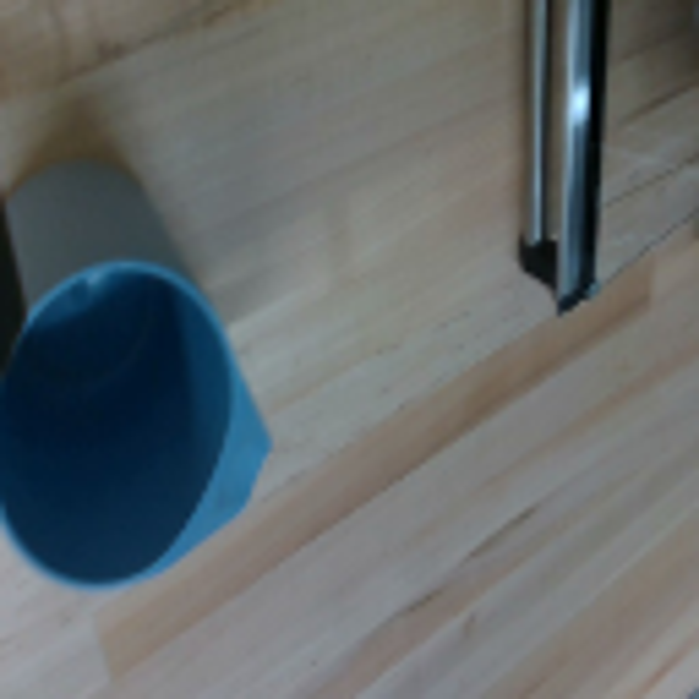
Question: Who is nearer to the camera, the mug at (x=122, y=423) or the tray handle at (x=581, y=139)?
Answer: the mug

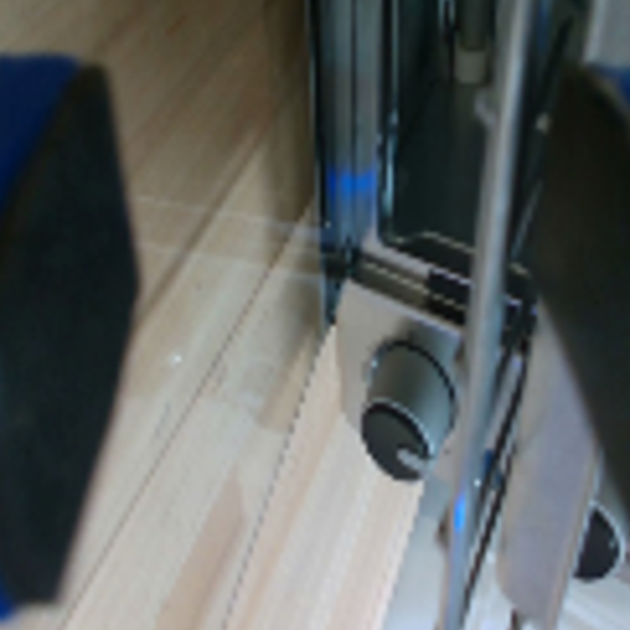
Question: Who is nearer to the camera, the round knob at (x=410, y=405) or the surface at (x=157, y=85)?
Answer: the surface at (x=157, y=85)

